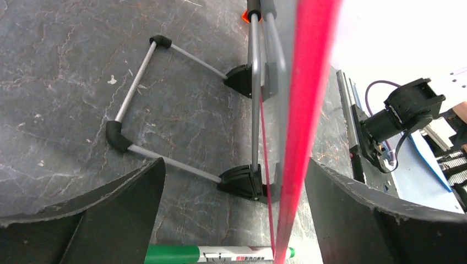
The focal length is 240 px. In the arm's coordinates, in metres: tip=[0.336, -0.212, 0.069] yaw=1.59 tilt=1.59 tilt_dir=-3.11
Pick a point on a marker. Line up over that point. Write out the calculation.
Marker: at (196, 253)
Spot straight below the gripper: (189, 200)
Error right in the picture ≈ 0.006 m
Error up in the picture ≈ -0.040 m
Picture right, in the arm's axes = (cos(yaw), sin(yaw)) = (cos(1.59), sin(1.59)) = (-0.019, 1.000)
Picture up, in the arm's axes = (-sin(yaw), cos(yaw)) = (-1.000, -0.019)
Move = error right × picture right + error up × picture up = 0.006 × (-0.019, 1.000) + (-0.040) × (-1.000, -0.019) = (0.040, 0.007) m
Goal = tip + move = (0.336, -0.212) + (0.040, 0.007) = (0.376, -0.205) m
Length of the move = √(0.040² + 0.007²) = 0.041 m
Lined up before moving (within 0.02 m)? 0.041 ≥ 0.02, so no
